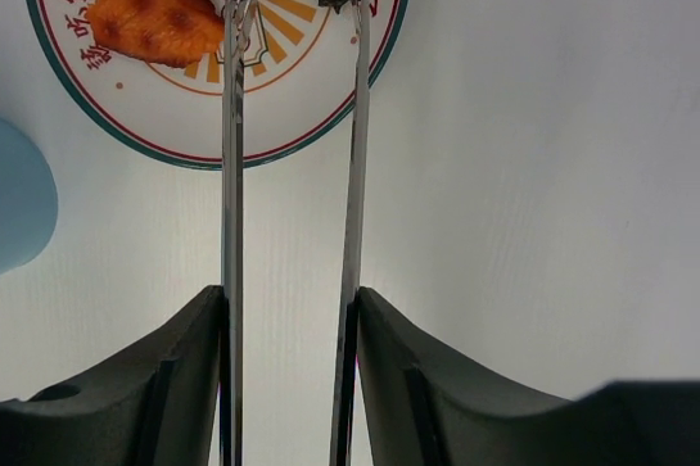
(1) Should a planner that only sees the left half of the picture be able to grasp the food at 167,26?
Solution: yes
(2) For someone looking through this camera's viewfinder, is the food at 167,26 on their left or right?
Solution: left
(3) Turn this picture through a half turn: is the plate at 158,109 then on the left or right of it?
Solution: right
